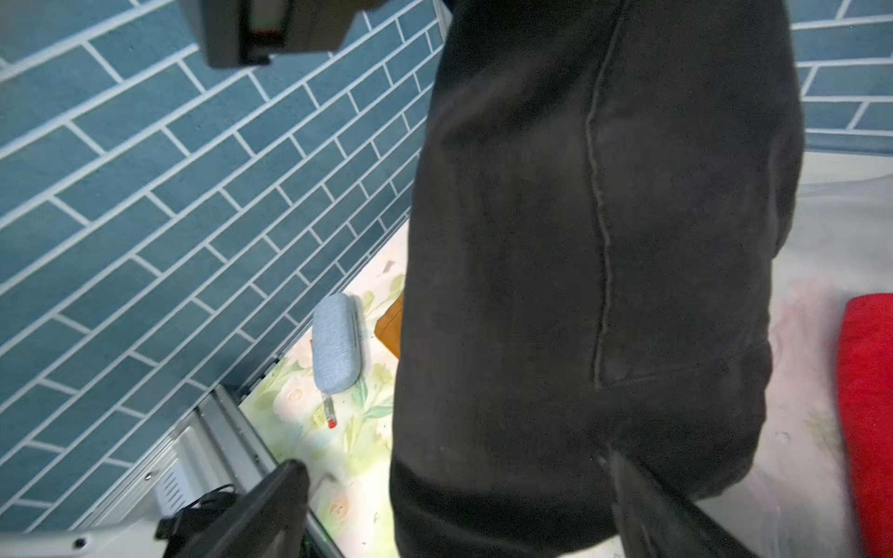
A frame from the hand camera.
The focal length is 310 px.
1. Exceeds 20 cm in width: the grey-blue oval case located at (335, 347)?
no
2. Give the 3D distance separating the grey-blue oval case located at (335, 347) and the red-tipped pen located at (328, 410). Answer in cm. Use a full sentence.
A string stretched from the grey-blue oval case located at (335, 347) to the red-tipped pen located at (328, 410) would measure 7.7 cm.
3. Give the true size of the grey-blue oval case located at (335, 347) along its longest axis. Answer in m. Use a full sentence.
The true length of the grey-blue oval case located at (335, 347), not its pixel size, is 0.154 m.
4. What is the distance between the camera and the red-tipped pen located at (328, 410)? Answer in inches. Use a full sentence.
The range from the camera to the red-tipped pen located at (328, 410) is 16.4 in.
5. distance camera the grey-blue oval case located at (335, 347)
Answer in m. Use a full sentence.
The depth of the grey-blue oval case located at (335, 347) is 0.436 m.
